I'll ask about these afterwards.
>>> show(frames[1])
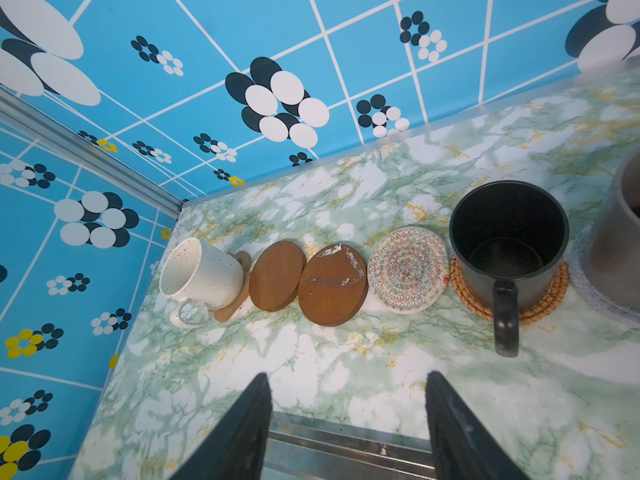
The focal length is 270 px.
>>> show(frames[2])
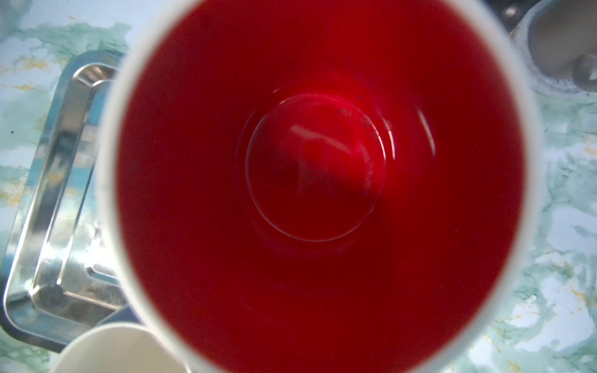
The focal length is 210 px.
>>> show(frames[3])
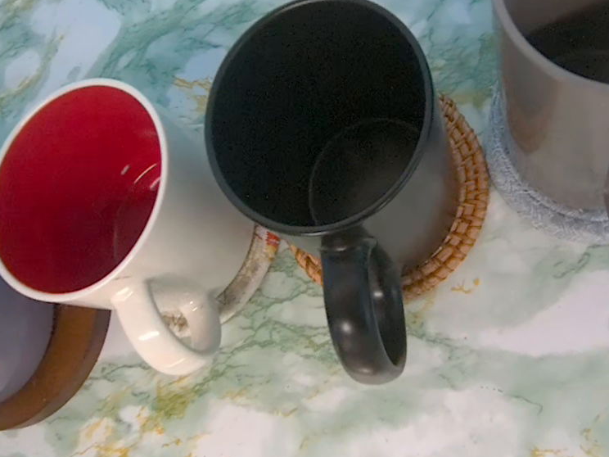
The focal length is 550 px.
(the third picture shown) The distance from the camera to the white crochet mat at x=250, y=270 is 0.28 meters.
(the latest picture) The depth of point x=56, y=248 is 0.26 meters.
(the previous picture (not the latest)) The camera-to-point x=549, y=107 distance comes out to 0.22 meters.
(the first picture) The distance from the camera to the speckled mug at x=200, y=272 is 0.41 meters.
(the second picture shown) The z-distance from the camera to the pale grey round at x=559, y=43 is 0.19 meters.
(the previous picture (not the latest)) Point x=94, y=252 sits 0.20 meters from the camera.
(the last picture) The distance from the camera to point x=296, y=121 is 0.24 meters.
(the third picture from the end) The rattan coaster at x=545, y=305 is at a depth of 0.24 meters.
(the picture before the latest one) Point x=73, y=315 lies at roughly 0.20 meters from the camera.
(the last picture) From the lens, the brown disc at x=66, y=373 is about 0.30 meters away.
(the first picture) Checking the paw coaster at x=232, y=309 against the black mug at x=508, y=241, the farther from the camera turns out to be the paw coaster.
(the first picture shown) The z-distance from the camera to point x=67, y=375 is 0.61 meters.
